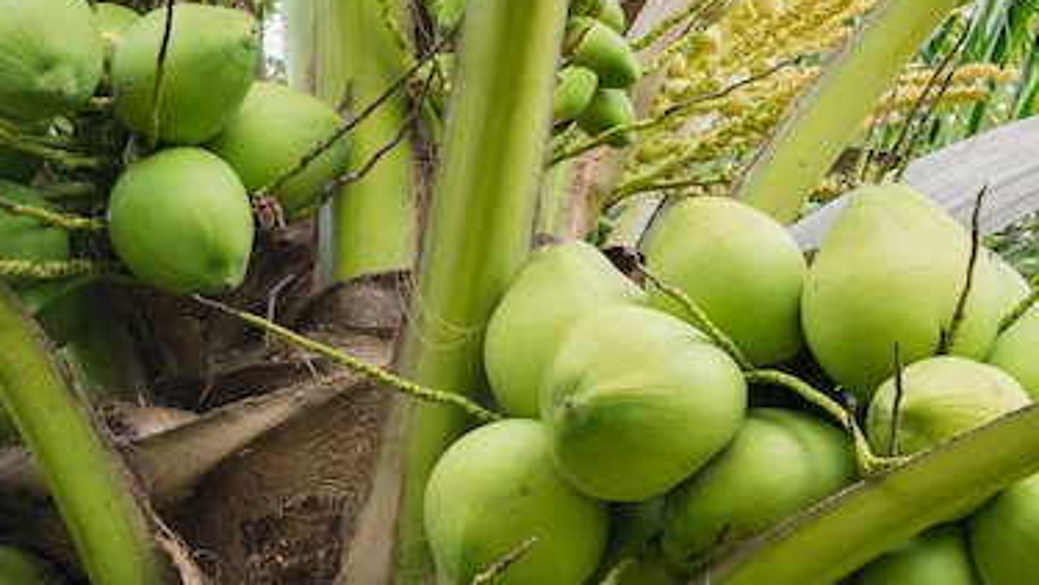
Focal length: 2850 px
From the viewpoint of this photo, the bunch of green coconut near x=752, y=456 is 2.69 metres away.
The scene depth at the small green coconut near x=893, y=289 is 2.70 metres.
A straight line from the bunch of green coconut near x=752, y=456 to the small green coconut near x=893, y=289 would be 0.21 metres long.
The surface at x=960, y=300 is at a depth of 2.72 metres.
As far as I can tell, the surface at x=943, y=245 is 2.74 metres from the camera.
The distance between the camera and the surface at x=59, y=59 comes out to 2.92 metres.
The camera is separated from the surface at x=261, y=117 by 3.13 metres.
